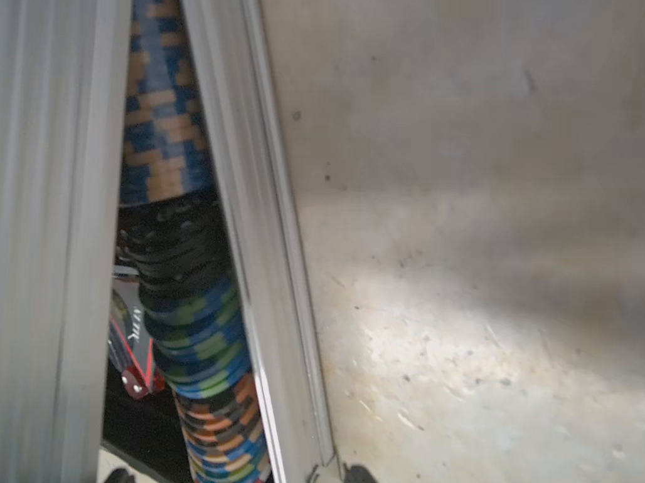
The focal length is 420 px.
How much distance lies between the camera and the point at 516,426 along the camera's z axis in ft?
0.413

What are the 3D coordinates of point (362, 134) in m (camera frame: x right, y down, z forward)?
(0.010, -0.028, 0.120)

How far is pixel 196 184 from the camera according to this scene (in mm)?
114

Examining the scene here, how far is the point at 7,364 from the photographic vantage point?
74mm

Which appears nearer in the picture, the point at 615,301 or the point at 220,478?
the point at 615,301

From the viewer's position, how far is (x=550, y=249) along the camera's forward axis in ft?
0.353

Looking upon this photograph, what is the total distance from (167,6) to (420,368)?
120 millimetres

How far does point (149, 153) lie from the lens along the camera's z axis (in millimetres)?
108

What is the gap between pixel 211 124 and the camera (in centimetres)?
11.1

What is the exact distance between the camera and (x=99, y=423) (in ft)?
0.293

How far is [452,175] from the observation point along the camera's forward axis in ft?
0.368

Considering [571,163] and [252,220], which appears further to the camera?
[252,220]

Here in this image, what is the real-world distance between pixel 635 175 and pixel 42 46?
119 mm

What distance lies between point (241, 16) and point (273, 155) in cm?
3.9

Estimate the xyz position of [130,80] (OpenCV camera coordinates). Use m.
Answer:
(-0.051, -0.040, 0.103)

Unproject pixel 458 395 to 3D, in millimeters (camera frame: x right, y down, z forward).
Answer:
(37, 41, 132)

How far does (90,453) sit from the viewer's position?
88 mm

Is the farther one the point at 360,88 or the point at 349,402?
the point at 349,402

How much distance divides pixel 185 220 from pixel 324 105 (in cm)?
5.1

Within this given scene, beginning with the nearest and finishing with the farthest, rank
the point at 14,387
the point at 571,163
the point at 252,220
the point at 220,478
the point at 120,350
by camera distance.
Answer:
the point at 14,387 < the point at 571,163 < the point at 252,220 < the point at 220,478 < the point at 120,350

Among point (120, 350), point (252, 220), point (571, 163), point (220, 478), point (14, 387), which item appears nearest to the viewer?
point (14, 387)

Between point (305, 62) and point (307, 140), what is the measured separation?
0.021 metres
